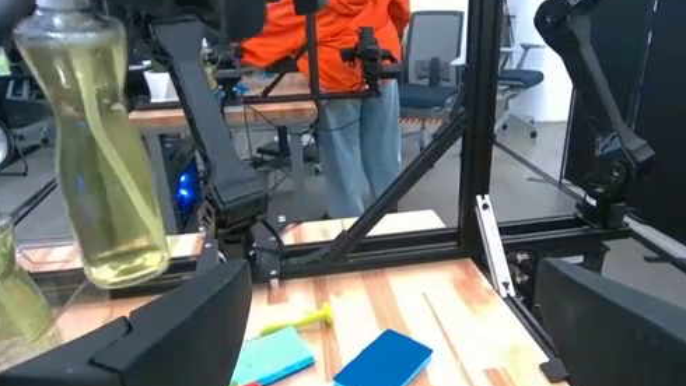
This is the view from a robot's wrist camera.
<question>How far away does the spot at pixel (196, 34) sit from the point where this was shot, in cm? Leave out the unit.</question>
<answer>60.7</answer>
<question>How far from the spot at pixel (207, 309) is the spot at pixel (196, 34), in cm? Leave out the unit.</question>
<answer>59.7</answer>
<question>Could you work out the distance between the spot at pixel (422, 83) and the spot at pixel (417, 256), in cm? Leave out the unit.</question>
<answer>294.9</answer>
<question>What's the distance from my viewpoint to the spot at pixel (363, 353), in cm? Leave out the unit.</question>
<answer>50.3</answer>
<question>What's the depth of the spot at pixel (641, 217) in this frame, in cm? Leave out the unit.</question>
<answer>241.3</answer>
<question>Between the spot at pixel (641, 217) and the spot at pixel (630, 246), how far is it, in cm? Leave out the unit.</question>
<answer>25.2</answer>
<question>Looking at this photo, what's the depth of the spot at pixel (417, 256), in cm? Leave out the unit.</question>
<answer>69.6</answer>
